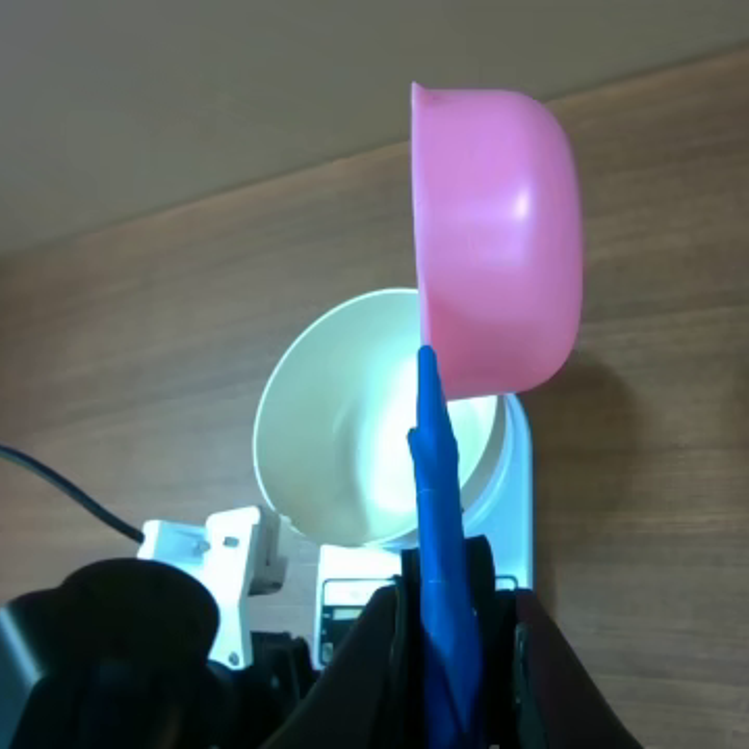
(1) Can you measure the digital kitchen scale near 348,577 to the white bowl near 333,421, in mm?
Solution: 107 mm
